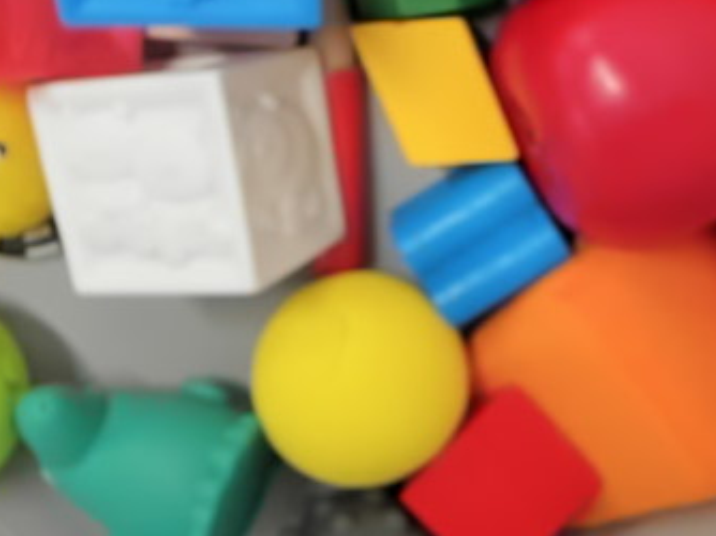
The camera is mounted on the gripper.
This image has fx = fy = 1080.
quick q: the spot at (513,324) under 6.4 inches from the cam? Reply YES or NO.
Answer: NO
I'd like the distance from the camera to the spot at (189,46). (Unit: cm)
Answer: 30 centimeters
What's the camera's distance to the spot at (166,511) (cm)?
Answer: 30 centimeters
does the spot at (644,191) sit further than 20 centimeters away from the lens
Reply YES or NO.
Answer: YES
